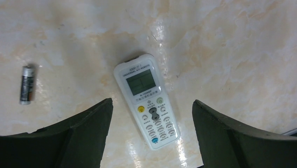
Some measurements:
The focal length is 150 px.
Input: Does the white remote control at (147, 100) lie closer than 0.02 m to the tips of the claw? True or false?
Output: false
